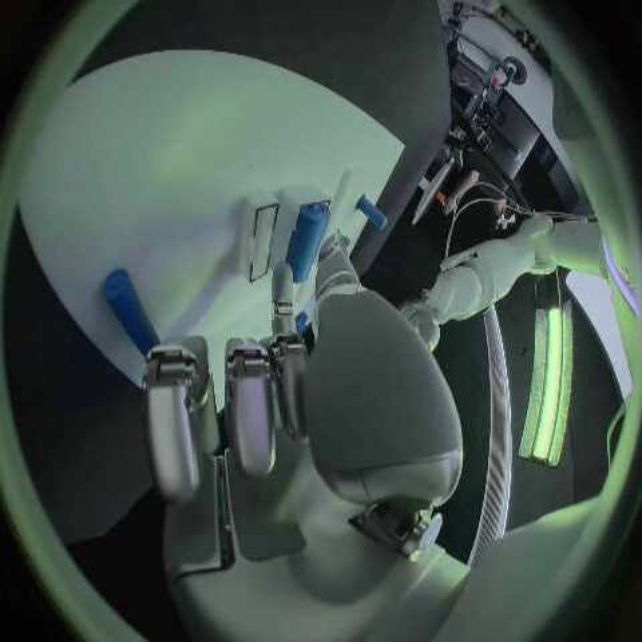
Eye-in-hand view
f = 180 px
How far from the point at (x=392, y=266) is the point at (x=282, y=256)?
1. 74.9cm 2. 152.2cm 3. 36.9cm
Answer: 2.
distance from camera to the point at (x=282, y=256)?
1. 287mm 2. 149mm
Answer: 2.
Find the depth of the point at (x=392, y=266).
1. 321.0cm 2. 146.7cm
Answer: 2.
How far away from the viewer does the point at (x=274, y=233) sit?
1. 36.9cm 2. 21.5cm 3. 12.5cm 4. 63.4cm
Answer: 3.
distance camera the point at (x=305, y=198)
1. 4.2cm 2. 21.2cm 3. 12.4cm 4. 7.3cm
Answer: 3.
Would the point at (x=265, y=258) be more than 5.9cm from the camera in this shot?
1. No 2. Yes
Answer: 2.
